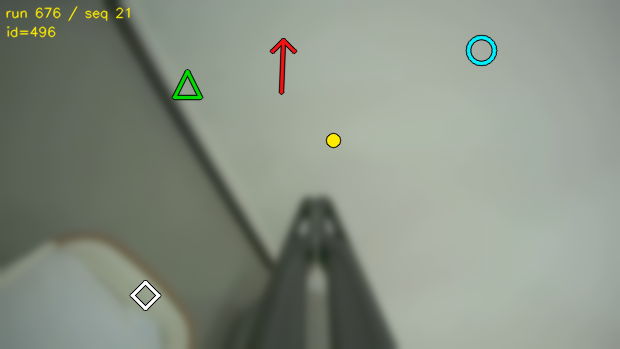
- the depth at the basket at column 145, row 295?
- 39.4 centimetres.
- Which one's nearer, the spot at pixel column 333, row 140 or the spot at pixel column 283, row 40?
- The spot at pixel column 283, row 40.
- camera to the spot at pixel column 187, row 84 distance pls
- 62.4 centimetres.
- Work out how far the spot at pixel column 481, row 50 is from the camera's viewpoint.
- 51.1 centimetres.
